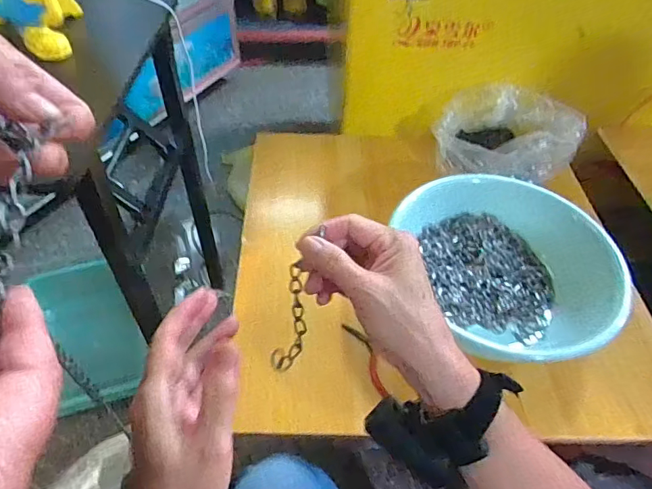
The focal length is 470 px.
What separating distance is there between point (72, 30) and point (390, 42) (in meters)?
0.516

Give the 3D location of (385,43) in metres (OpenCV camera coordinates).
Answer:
(0.102, -0.346, 0.809)

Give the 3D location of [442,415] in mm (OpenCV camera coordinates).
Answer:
(78, 115, 316)

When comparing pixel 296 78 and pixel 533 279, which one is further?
pixel 296 78

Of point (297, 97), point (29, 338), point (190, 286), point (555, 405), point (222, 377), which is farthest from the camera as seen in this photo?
point (297, 97)

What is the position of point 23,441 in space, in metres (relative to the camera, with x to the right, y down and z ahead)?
(-0.092, 0.060, 0.139)

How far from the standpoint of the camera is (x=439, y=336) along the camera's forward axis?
30.2cm

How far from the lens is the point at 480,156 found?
788 millimetres

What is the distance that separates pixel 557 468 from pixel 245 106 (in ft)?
5.881

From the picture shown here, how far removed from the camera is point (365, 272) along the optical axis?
316 mm

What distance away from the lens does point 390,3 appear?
30.01 inches

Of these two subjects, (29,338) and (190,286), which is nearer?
(29,338)

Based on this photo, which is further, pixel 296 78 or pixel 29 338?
pixel 296 78

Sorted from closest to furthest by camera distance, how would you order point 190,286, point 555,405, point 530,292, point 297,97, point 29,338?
point 29,338, point 555,405, point 530,292, point 190,286, point 297,97

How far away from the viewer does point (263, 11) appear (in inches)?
85.71

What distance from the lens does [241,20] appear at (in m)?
2.199

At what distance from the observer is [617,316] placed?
565 mm

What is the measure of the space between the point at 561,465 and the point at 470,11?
70.5cm

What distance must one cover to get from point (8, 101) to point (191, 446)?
7.73 inches

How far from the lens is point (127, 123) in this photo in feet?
2.472

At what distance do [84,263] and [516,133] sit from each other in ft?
2.492

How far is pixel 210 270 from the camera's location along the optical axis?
1206 millimetres
